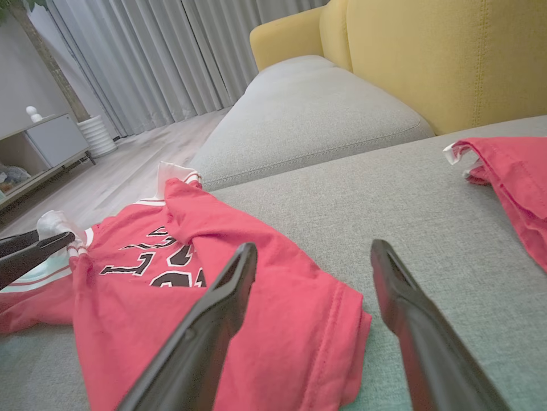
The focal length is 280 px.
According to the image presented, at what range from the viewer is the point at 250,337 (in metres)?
0.146

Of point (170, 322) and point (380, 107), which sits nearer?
point (170, 322)

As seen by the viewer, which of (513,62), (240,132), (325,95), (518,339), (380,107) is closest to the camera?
(518,339)

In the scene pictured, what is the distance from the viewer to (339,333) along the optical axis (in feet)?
0.446

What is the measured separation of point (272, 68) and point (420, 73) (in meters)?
1.805

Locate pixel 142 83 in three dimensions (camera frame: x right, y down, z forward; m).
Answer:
(-1.509, -1.412, 3.555)

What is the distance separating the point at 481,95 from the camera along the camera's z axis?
0.435 metres

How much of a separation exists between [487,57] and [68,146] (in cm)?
303.7

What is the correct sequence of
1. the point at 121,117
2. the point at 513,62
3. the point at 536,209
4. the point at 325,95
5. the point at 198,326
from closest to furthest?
the point at 198,326, the point at 536,209, the point at 513,62, the point at 325,95, the point at 121,117

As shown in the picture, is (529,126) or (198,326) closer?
(198,326)

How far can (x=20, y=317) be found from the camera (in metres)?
0.247

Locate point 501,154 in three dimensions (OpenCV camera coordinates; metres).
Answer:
(0.156, -0.036, 0.176)

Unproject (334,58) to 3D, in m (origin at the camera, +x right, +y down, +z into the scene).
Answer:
(0.369, -0.878, 1.711)

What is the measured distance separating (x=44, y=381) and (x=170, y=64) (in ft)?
12.506

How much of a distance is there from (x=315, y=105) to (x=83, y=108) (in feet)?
10.450

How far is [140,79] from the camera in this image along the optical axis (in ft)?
11.610

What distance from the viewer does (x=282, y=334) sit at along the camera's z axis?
0.469 ft

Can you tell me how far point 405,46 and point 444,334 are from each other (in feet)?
2.480

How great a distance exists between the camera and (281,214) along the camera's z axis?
27.6cm

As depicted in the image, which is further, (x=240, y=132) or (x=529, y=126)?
(x=240, y=132)

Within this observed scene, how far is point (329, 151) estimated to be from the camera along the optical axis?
537 millimetres

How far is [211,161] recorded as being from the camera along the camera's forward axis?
620mm

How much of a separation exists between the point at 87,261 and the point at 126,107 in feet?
12.982
